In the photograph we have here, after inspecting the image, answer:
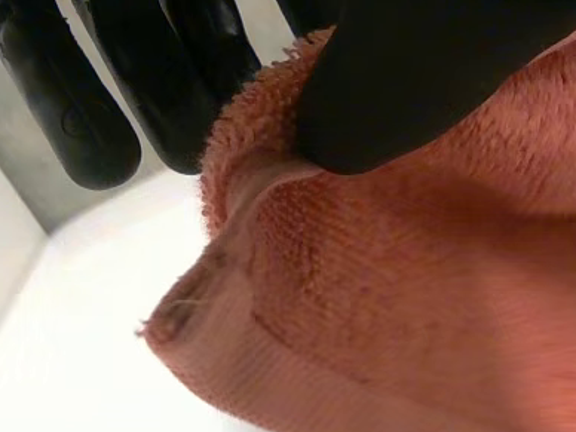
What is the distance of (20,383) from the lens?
1.454ft

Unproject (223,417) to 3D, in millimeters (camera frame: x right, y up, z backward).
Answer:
(-32, -98, -288)

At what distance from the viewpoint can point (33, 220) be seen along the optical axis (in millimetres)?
742

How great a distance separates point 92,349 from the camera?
426mm

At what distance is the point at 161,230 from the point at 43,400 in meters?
0.212

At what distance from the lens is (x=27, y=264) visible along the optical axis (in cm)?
67.6

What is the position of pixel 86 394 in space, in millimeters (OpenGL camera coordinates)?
(-130, -115, -377)

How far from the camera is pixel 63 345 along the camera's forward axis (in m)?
0.462

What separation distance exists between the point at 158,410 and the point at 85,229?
17.18 inches

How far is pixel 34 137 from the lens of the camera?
730 millimetres

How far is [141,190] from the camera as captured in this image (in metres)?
0.730

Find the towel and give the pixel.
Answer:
(478, 311)

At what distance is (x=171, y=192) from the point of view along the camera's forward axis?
26.18 inches

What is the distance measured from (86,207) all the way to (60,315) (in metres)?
0.285
